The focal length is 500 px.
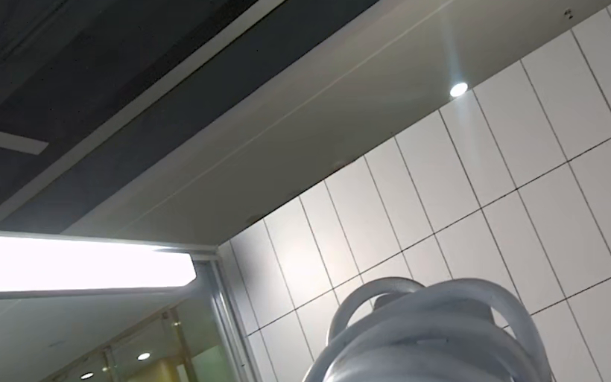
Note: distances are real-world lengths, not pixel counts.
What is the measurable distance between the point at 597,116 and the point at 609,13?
137mm

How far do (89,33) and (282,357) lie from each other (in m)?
2.006

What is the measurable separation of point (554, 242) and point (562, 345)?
0.138 metres

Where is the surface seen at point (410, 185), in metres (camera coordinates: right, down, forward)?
(0.168, -0.007, 0.784)

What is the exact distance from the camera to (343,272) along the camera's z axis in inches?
32.51

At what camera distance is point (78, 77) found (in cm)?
259.0

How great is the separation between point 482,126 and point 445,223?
148 mm

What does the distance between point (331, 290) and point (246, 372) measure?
206 mm

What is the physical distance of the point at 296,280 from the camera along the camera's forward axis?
0.871 metres

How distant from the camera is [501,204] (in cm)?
70.1

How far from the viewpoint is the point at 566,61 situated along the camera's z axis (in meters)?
0.678

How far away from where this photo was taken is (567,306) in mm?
630

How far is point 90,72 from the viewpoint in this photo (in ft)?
8.456

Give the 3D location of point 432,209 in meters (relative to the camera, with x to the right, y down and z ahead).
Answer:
(0.199, 0.027, 0.759)

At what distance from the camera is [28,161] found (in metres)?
2.483

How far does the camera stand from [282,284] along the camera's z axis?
88.5cm

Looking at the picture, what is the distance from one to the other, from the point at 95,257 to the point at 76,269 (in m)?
0.030

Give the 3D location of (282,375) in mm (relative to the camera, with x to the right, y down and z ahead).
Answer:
(-35, 296, 862)
